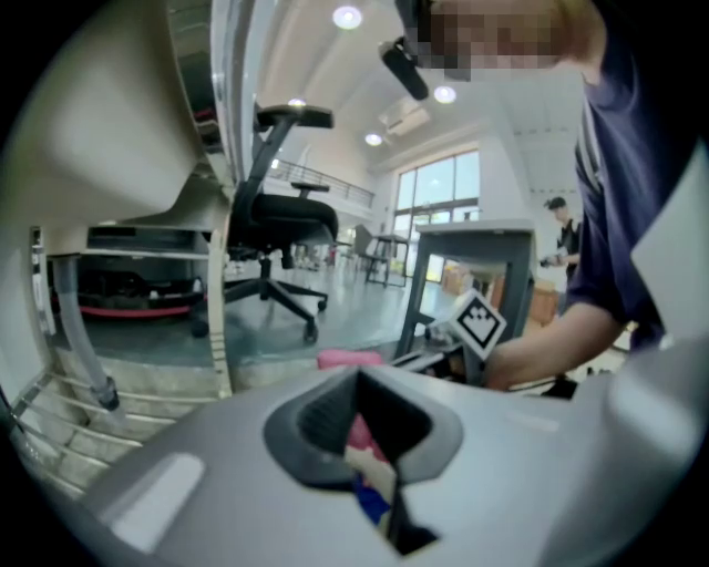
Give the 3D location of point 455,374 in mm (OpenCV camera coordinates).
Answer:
(121, 108, 171)

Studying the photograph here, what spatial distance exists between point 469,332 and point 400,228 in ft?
20.56

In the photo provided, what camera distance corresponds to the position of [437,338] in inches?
8.20

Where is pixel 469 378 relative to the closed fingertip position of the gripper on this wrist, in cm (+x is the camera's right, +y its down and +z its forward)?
(12.2, 5.4, 4.7)

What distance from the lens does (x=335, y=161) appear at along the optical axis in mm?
5466

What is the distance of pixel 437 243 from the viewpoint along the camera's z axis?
531mm

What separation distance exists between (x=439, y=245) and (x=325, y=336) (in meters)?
0.52

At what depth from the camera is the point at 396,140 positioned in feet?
16.11

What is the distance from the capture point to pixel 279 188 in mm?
4782

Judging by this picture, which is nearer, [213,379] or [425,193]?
[213,379]

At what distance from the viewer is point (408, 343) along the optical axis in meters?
0.63

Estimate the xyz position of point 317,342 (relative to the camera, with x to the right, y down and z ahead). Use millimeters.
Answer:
(-130, 191, 535)

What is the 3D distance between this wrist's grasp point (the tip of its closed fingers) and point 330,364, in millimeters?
103

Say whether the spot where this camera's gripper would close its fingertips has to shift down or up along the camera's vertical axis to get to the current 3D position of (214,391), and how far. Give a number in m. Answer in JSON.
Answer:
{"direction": "down", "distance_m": 0.211}

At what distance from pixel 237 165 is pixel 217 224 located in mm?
123

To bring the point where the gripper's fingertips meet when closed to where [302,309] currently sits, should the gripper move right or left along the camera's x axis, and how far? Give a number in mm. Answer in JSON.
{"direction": "left", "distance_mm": 182}

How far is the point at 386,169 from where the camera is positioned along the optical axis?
238.44 inches

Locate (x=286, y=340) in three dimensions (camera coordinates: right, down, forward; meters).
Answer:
(-0.229, 0.180, 0.509)

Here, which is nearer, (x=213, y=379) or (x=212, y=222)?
(x=212, y=222)

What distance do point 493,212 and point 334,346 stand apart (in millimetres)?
4637

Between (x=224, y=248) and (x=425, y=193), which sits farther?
(x=425, y=193)

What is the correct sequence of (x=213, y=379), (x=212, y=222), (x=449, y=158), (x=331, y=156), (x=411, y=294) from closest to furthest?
(x=212, y=222) < (x=213, y=379) < (x=411, y=294) < (x=449, y=158) < (x=331, y=156)

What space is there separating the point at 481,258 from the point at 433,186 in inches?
229.62

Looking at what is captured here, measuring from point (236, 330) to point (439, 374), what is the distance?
608mm

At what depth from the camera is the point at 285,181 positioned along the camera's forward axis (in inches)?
189.38

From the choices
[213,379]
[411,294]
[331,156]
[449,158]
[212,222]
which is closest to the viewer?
[212,222]

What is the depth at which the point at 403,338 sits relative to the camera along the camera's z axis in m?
0.64
